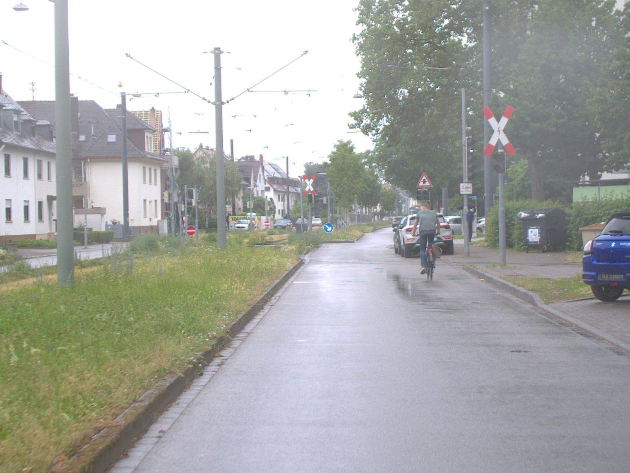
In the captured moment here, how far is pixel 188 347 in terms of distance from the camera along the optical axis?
46.4ft

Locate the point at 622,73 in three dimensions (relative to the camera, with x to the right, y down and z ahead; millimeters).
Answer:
(10730, -5618, 50802)

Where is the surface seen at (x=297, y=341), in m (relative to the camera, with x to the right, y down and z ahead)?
(-0.21, 1.26, 17.64)

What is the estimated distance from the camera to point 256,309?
68.9 ft

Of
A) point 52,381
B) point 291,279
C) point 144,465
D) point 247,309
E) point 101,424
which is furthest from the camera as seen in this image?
point 291,279

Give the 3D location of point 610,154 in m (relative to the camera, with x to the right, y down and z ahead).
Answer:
(10.77, -2.98, 53.11)

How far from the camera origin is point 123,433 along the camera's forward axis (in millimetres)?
9370

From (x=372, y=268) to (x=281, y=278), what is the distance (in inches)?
328

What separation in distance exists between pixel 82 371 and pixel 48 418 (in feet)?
8.00

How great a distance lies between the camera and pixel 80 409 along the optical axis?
9946 mm

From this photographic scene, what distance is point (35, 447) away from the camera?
8322 millimetres

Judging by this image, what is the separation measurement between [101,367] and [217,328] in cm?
449

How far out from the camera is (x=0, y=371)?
10643mm

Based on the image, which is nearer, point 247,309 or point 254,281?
point 247,309

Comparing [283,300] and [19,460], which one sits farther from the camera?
[283,300]

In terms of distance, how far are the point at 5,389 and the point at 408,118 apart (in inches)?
2648

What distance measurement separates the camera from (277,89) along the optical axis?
49.8 metres

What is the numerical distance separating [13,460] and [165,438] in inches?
86.8

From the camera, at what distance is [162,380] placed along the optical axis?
472 inches

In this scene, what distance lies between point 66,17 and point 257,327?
7.94m

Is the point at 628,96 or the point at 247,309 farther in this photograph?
the point at 628,96

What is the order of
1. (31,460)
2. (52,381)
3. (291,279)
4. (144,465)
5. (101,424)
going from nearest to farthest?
(31,460) < (144,465) < (101,424) < (52,381) < (291,279)

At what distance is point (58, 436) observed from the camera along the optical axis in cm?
851
